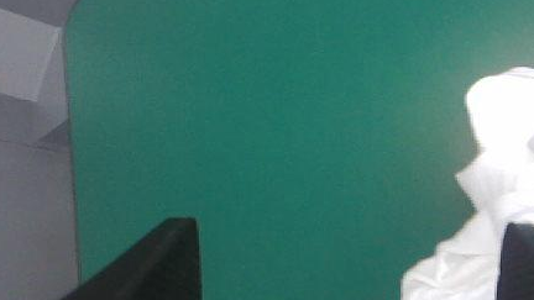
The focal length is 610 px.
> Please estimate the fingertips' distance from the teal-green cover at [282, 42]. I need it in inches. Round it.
I estimate 10 inches.
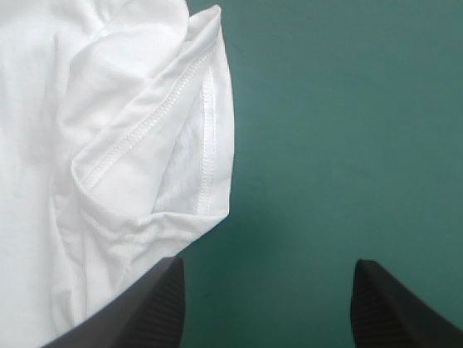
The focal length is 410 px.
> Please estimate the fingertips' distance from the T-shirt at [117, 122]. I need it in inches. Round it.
I estimate 6 inches.
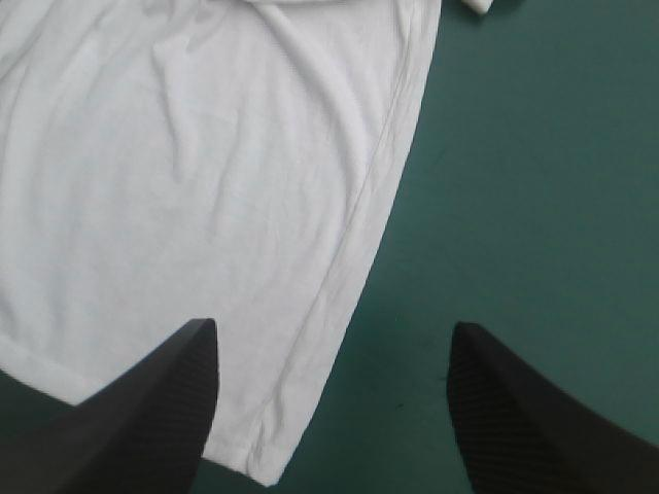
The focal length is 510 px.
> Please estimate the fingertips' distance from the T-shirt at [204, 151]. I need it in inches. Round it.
I estimate 10 inches.
